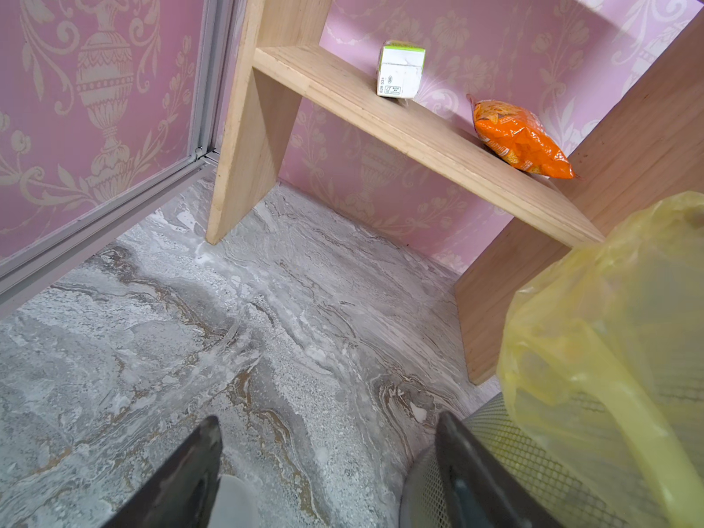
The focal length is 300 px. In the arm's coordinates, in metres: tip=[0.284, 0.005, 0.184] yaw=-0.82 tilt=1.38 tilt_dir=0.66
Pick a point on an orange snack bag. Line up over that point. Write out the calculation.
Orange snack bag: pixel (511, 130)
Spot straight below the gripper: below the image
Offset right in the image ≈ 0.188 m
Offset up in the image ≈ 0.303 m
Image right, in the arm's axes = (cos(yaw), sin(yaw)) = (cos(-0.82), sin(-0.82)) = (0.682, -0.731)
Image up, in the arm's axes = (-sin(yaw), cos(yaw)) = (0.731, 0.682)
Move = offset right × image right + offset up × image up = 0.188 × (0.682, -0.731) + 0.303 × (0.731, 0.682) = (0.350, 0.069) m
New position = tip + move = (0.284, 0.005) + (0.350, 0.069) = (0.634, 0.074) m
Length of the move = √(0.350² + 0.069²) = 0.357 m
Already lined up (within 0.02 m)? 0.357 ≥ 0.02, so no
